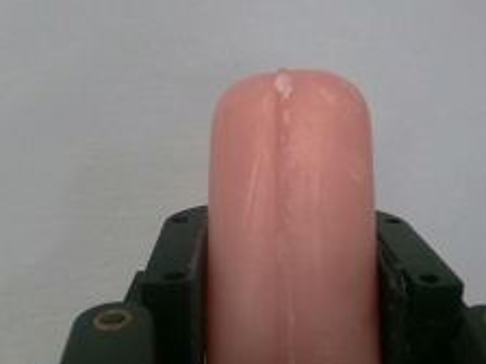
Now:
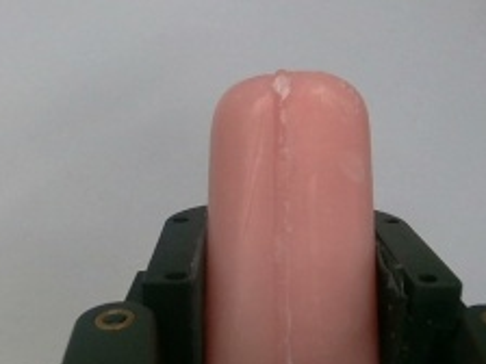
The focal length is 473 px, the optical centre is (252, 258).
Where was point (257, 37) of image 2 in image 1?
out of view
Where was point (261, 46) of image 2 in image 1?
out of view
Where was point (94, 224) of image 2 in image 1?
out of view
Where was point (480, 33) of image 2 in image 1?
out of view
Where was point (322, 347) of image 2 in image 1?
moved
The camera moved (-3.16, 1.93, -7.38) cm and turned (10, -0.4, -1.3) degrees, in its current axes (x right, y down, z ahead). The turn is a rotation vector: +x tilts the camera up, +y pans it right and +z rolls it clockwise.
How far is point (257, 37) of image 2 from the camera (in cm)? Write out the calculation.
In image 1: out of view, so can't triangulate
Depth: about 23.9 cm
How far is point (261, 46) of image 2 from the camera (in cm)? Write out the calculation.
In image 1: out of view, so can't triangulate
Depth: about 23.7 cm
